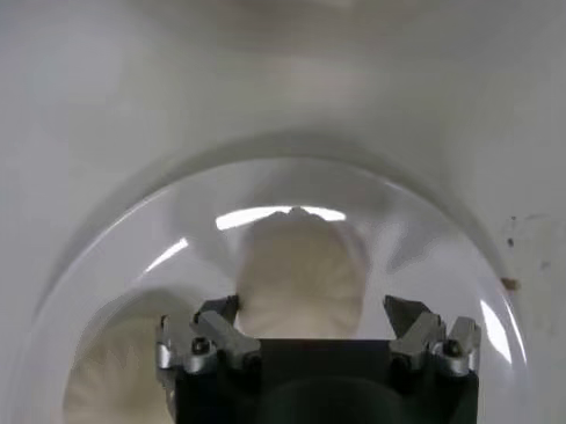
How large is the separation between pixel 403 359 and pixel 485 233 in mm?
155

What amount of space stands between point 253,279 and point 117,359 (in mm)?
90

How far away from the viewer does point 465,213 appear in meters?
0.262

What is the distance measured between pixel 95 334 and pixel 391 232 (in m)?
0.191

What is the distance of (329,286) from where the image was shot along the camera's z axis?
0.248 meters

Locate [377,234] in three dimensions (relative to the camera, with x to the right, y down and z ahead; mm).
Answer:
(61, 15, 243)

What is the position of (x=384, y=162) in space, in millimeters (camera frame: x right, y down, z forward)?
(70, -34, 259)

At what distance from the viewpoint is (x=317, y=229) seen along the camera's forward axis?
0.240m

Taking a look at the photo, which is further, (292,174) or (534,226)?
(534,226)

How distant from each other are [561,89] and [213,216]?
26.5 centimetres

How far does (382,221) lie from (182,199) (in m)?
0.124

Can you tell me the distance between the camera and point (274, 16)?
0.845 feet

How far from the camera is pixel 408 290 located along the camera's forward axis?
0.815 feet

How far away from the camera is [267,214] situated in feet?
0.779

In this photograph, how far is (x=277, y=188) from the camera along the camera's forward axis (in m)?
0.233

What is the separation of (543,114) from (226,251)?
24.6cm

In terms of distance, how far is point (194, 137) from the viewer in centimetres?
25.2

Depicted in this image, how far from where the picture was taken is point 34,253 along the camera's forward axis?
24.3 cm

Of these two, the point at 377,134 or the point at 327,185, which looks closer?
the point at 327,185

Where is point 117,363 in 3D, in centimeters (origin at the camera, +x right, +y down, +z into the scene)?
(-9.3, 8.5, 21.4)
